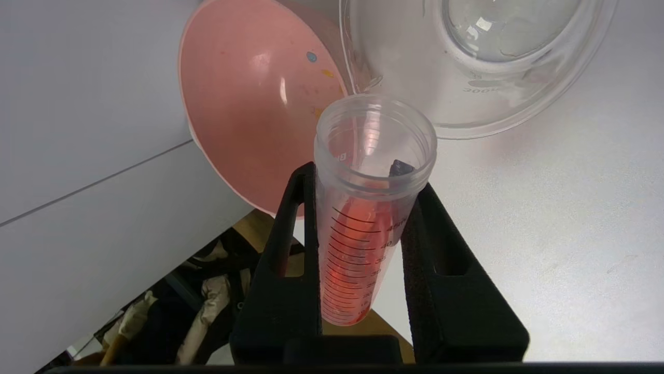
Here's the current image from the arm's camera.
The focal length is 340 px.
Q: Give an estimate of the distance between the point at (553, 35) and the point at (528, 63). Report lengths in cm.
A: My estimate is 1.7 centimeters.
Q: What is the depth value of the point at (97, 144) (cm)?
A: Looks like 31.2 centimeters.
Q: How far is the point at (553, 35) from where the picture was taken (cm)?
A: Close to 17.6 centimeters.
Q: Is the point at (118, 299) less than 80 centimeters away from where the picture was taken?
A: Yes
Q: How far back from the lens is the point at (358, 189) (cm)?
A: 9.3 centimeters, roughly.
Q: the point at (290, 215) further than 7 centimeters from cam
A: Yes
